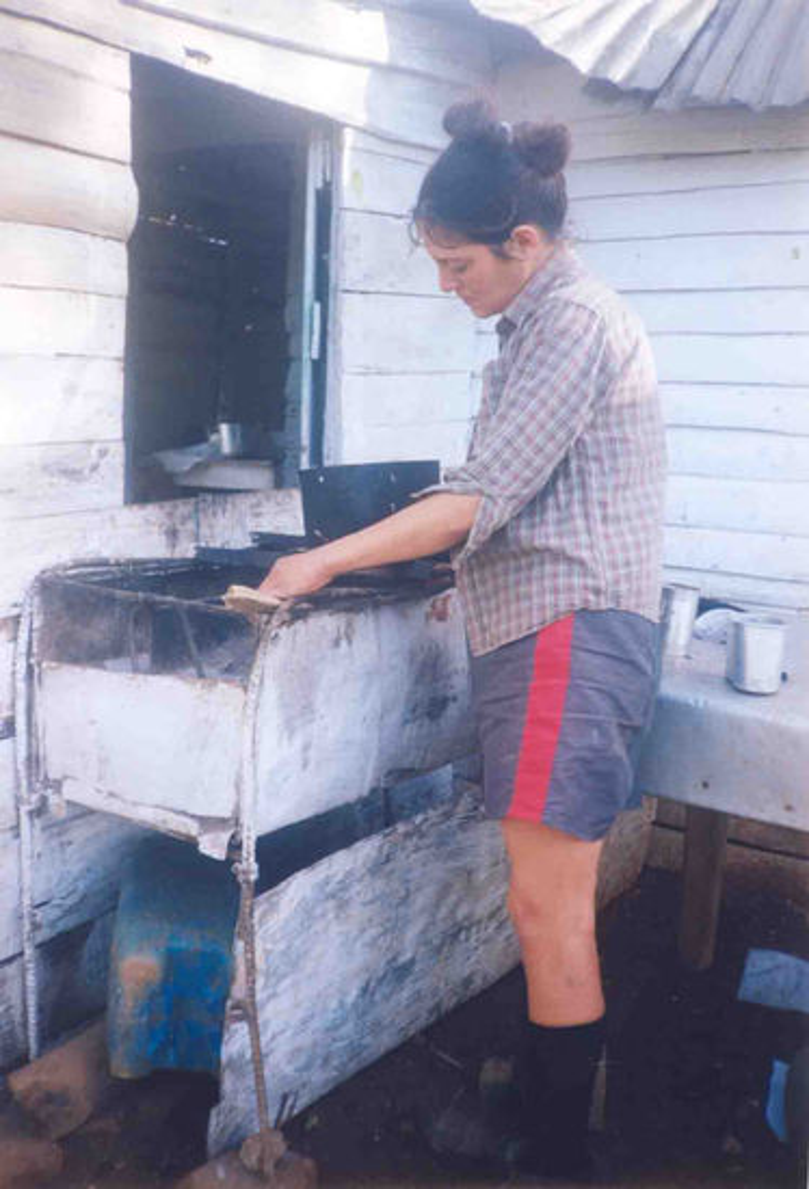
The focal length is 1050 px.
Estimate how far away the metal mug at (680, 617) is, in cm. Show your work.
Endpoints: (682, 584), (674, 660)
Physical size ≈ 22.8 cm
Size in the image = √((682 − 674)² + (660 − 584)²) = 76 px
Distance = focal length × physical size / size in the image = 1050 × 22.8 / 76 = 315.0 cm
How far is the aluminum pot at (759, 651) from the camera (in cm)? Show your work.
Endpoints: (755, 616), (755, 696)
Physical size ≈ 21.0 cm
Size in the image = 696 − 616 = 80 px
Distance = focal length × physical size / size in the image = 1050 × 21.0 / 80 = 275.6 cm
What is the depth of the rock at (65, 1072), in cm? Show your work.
Endpoints: (8, 1089), (107, 1027)
Physical size ≈ 30.4 cm
Size in the image = √((107 − 8)² + (1089 − 1027)²) = 117 px
Distance = focal length × physical size / size in the image = 1050 × 30.4 / 117 = 272.8 cm
